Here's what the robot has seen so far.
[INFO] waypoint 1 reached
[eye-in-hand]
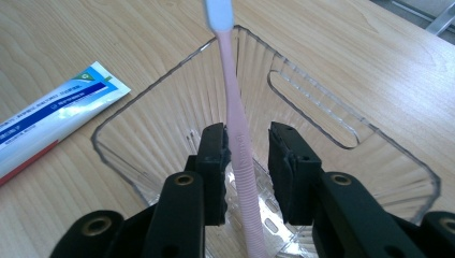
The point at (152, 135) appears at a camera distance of thirteen centimetres.
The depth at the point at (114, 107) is twenty-four centimetres.
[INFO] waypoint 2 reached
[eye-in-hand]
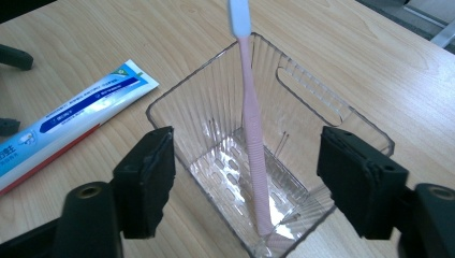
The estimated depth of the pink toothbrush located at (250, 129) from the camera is sixteen centimetres.
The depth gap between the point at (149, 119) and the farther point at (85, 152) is eleven centimetres.
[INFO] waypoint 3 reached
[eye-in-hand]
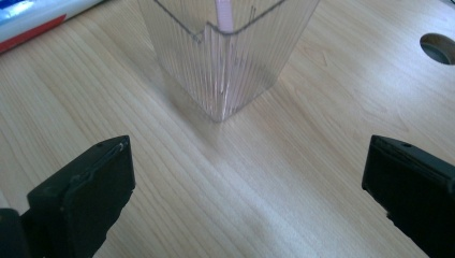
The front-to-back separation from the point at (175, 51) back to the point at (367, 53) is eight centimetres.
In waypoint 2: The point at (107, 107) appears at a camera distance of twenty-five centimetres.
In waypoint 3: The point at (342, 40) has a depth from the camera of twenty-seven centimetres.
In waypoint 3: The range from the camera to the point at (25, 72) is twenty-two centimetres.
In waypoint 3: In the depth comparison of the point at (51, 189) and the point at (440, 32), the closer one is the point at (51, 189).
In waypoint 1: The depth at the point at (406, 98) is twenty-three centimetres.
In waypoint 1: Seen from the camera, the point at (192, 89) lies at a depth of thirteen centimetres.
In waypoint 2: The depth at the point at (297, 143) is nineteen centimetres.
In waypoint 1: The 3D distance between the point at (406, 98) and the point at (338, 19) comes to thirteen centimetres.
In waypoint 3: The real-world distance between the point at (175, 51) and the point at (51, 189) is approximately fifteen centimetres.
